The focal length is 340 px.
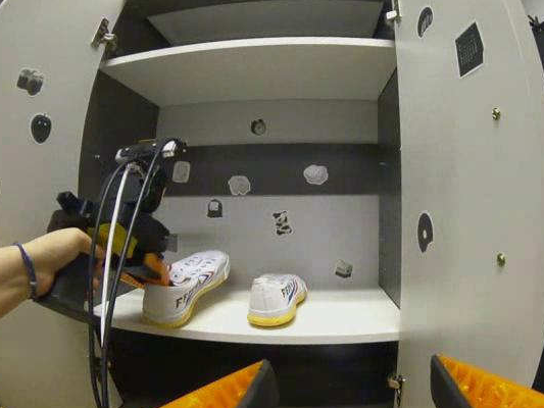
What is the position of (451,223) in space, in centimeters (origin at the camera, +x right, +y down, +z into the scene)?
(13.9, 1.8, 22.5)

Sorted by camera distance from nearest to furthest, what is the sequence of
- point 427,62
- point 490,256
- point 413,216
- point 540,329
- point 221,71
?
1. point 540,329
2. point 490,256
3. point 427,62
4. point 413,216
5. point 221,71

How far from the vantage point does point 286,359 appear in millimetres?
638

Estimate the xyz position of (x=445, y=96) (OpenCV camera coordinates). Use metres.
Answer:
(0.138, -0.104, 0.228)

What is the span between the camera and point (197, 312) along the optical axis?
0.478m

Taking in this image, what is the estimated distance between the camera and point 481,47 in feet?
0.526

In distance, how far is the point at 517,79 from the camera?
12.7 cm

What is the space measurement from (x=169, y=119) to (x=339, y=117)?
0.380 meters

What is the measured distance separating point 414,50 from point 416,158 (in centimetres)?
14.1

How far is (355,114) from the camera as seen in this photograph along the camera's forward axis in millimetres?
647

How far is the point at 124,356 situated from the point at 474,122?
648 mm

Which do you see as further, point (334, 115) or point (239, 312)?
point (334, 115)

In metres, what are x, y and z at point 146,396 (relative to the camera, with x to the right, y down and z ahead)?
(-0.260, 0.390, 0.474)

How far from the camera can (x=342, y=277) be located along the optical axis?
643mm

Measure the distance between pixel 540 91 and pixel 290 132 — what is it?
1.857 ft

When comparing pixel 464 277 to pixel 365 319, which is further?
pixel 365 319

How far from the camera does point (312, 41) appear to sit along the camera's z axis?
0.414m

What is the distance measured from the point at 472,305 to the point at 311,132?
539mm

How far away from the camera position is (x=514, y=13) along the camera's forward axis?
119mm

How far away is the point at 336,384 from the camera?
521mm

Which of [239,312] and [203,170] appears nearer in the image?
[239,312]

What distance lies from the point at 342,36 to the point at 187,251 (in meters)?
0.633

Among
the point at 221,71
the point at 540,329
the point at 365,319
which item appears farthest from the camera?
the point at 221,71
